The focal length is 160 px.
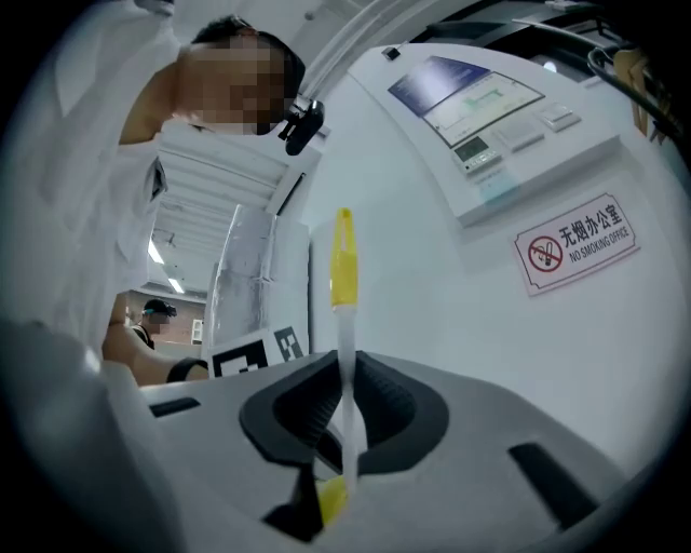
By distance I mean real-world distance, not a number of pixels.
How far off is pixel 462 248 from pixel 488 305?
0.126 meters

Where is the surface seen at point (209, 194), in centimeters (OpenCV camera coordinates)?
(-162.9, -93.4, 150.2)

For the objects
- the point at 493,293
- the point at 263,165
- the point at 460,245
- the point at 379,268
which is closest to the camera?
the point at 493,293

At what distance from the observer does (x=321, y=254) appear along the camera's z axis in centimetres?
72.2

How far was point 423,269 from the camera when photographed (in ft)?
1.177

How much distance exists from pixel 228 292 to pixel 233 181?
5.393ft

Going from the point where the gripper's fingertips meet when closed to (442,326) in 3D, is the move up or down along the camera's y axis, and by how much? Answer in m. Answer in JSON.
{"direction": "down", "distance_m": 0.059}

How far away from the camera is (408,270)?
1.274ft

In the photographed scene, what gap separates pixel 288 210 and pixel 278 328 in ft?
3.873

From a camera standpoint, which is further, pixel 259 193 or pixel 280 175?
pixel 259 193

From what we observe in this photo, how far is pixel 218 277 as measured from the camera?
48.9cm

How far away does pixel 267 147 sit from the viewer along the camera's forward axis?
0.956 metres

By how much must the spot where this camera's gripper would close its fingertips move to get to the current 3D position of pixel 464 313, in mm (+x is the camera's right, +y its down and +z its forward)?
(240, 27, 166)

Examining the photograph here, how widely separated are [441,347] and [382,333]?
5.98 inches

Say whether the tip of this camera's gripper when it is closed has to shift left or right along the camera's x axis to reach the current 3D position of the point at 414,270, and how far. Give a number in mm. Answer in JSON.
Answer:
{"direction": "right", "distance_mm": 172}

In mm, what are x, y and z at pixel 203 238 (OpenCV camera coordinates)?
(-2384, -580, 2181)

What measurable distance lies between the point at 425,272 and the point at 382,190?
0.330 metres

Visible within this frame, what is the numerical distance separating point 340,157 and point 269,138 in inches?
23.12

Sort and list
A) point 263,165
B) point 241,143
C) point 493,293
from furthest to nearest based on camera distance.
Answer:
point 263,165 → point 241,143 → point 493,293

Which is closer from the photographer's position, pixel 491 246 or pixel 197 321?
pixel 491 246

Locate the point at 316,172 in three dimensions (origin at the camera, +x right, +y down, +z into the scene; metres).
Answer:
(-0.211, -0.731, 1.063)

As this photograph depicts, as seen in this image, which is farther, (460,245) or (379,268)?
(379,268)

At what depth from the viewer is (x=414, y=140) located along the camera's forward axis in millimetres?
392

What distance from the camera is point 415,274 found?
1.225ft

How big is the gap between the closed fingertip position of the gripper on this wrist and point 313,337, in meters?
0.577

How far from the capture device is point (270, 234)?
67.4 centimetres

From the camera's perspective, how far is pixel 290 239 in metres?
0.736
